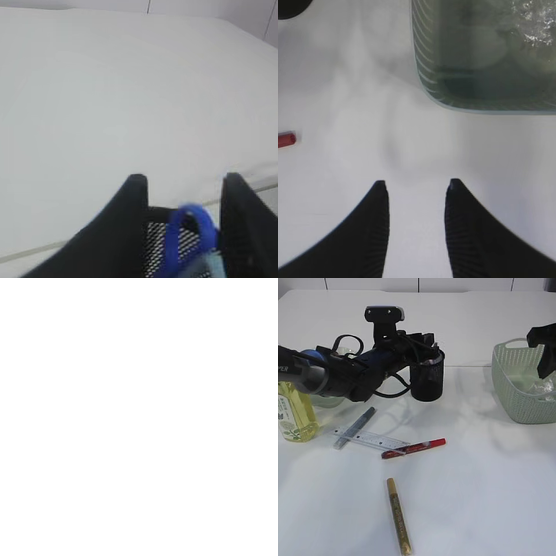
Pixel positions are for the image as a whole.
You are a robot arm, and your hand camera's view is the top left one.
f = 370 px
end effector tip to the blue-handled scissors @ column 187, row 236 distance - 3in
